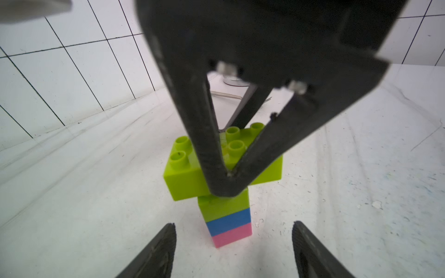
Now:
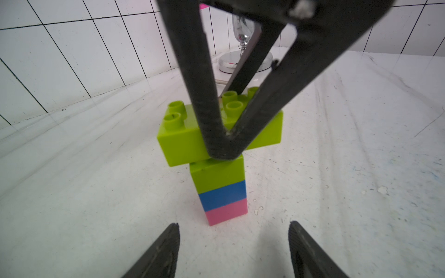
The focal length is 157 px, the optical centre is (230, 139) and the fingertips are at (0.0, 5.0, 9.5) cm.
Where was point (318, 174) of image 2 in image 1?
[315, 187]
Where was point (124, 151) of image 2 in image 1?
[136, 164]
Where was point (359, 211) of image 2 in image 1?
[354, 225]
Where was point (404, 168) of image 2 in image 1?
[399, 183]
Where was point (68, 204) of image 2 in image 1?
[86, 214]
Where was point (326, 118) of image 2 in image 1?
[325, 131]
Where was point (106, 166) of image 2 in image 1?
[119, 178]
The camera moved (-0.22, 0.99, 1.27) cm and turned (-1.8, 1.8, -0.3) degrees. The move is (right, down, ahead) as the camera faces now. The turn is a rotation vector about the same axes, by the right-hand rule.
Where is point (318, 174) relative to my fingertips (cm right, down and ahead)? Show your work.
Match in image 1: (315, 187)
Lens distortion: small
Without the rotation = (315, 187) rotated by (1.8, -1.8, 0.3) degrees = (308, 181)
Parallax in x = 308 - 318 = -10 px
Pixels from centre = 308 - 230 = 78 px
Depth = (focal length * move right - pixels from centre * move ahead) / parallax = (157 * (-0.22) - 78 * 1.27) / (-10) = (-34.54 - 99.06) / (-10) = -133.6 / (-10) = 13.4 cm
Right of the camera ~ 7.5 cm
Down from the camera ~ 2.8 cm
From the fingertips = (right, down, depth) - fingertips = (7.5, 2.8, 13.4) - (0.0, 5.0, 9.5) = (7.5, -2.2, 3.9) cm
Between the fingers? no
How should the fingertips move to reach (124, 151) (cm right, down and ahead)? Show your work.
Match in image 1: (136, 164)
Lens distortion: small
Without the rotation = (136, 164) rotated by (1.8, -1.8, 0.3) degrees = (129, 159)
Parallax in y = 159 - 151 = 8 px, too small to triangulate
Depth ~ 19.1 cm
Right of the camera = (x - centre x) * depth / focal length = (124 - 230) * 19.1 / 157 = -12.9 cm
Down from the camera = (y - centre y) * depth / focal length = (151 - 139) * 19.1 / 157 = 1.5 cm
From the fingertips = (right, down, depth) - fingertips = (-12.9, 1.5, 19.1) - (0.0, 5.0, 9.5) = (-12.9, -3.5, 9.6) cm
Between the fingers? no
